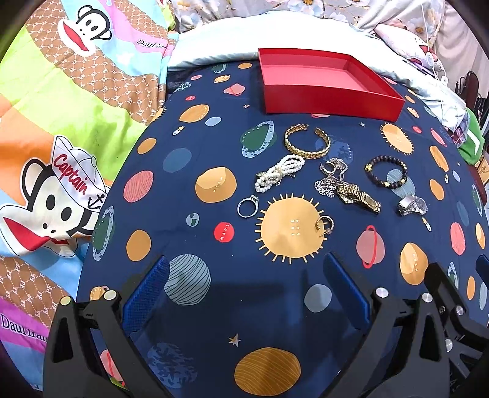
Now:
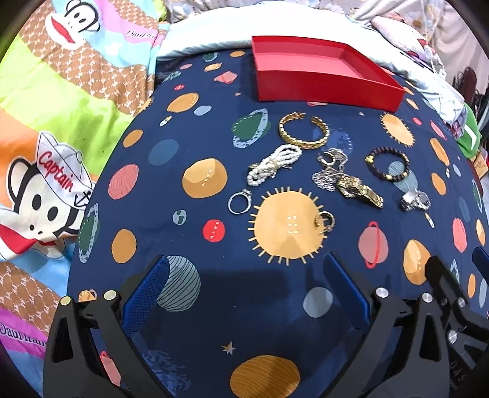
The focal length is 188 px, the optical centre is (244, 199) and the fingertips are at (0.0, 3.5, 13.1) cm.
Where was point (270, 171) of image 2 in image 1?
[276, 179]
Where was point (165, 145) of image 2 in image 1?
[178, 153]
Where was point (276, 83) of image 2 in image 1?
[281, 96]
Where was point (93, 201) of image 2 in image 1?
[108, 204]
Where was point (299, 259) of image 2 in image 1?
[301, 258]
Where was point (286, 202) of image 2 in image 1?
[290, 207]
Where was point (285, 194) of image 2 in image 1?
[289, 200]
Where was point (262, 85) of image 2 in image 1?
[268, 98]
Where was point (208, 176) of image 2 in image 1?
[219, 183]
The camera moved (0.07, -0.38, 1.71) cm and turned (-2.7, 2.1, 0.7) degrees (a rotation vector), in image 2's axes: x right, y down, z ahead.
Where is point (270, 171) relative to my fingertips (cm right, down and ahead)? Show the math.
Same point in image 1: (276, 179)
Lens distortion: small
Without the rotation = (276, 179) rotated by (2.7, -2.1, -0.7) degrees = (269, 170)
Shift in x = 269 - 270 = -1 px, too small to triangulate
Estimated depth ≈ 17.3 cm
Right of the camera = (x - centre x) * depth / focal length = (270 - 244) * 17.3 / 188 = 2.4 cm
Down from the camera = (y - centre y) * depth / focal length = (171 - 199) * 17.3 / 188 = -2.6 cm
From the fingertips = (right, down, depth) - fingertips = (2.4, -2.6, 17.3) - (0.0, 3.5, 13.1) = (2.4, -6.1, 4.2) cm
If I closed now, would that point be between the fingertips? no
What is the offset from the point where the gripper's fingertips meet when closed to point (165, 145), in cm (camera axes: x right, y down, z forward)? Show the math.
Same point in image 1: (178, 153)
Lens distortion: small
Without the rotation = (178, 153) rotated by (2.7, -2.1, -0.7) degrees = (169, 144)
Shift in x = 169 - 165 = 4 px, too small to triangulate
Estimated depth ≈ 21.2 cm
Right of the camera ≈ -9.8 cm
Down from the camera ≈ -6.7 cm
From the fingertips = (right, down, depth) - fingertips = (-9.8, -6.7, 21.2) - (0.0, 3.5, 13.1) = (-9.8, -10.2, 8.1) cm
If I closed now, would that point be between the fingertips? no
